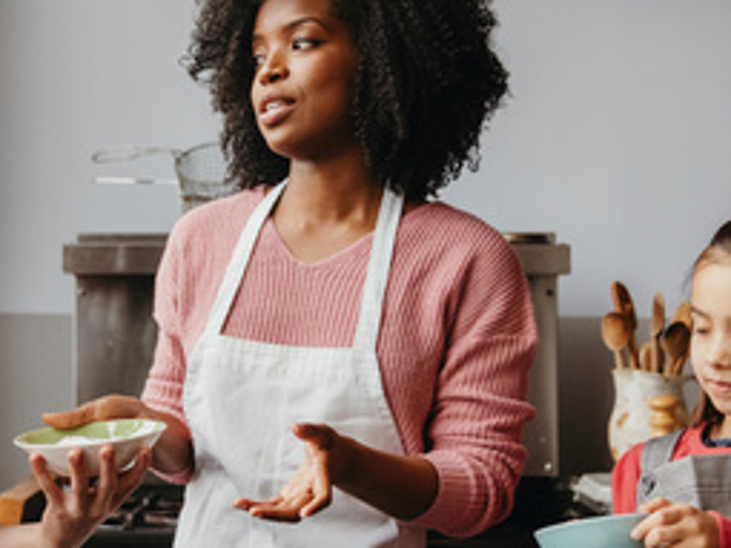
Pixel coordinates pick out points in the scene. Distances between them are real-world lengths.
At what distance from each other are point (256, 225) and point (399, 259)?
195 millimetres

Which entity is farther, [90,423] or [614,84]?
[614,84]

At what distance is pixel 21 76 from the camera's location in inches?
130

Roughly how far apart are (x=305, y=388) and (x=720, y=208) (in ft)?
5.99

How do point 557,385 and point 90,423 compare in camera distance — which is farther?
point 557,385

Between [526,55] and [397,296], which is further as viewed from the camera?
[526,55]

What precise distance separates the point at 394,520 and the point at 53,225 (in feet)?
5.75

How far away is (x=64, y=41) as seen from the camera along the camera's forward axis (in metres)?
3.31

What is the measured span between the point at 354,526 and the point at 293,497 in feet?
0.96

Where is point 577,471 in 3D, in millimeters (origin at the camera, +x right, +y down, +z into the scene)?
(459, 431, 3285)

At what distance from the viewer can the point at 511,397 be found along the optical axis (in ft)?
5.80

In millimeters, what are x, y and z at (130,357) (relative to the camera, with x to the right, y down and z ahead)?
(-480, 169, 3049)

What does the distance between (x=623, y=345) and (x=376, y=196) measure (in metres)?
1.39

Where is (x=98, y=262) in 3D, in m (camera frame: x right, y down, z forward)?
(-0.53, -0.02, 2.97)

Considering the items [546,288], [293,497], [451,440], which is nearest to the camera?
[293,497]

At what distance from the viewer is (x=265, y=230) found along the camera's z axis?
1.88 m

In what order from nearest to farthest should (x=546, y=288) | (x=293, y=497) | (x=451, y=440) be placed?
1. (x=293, y=497)
2. (x=451, y=440)
3. (x=546, y=288)

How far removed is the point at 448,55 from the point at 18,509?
31.2 inches

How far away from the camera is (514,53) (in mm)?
3372

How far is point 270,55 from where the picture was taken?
1835 millimetres

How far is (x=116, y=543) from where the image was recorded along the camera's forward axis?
8.17 ft

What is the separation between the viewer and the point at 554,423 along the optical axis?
9.91ft

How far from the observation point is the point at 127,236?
3.02 meters
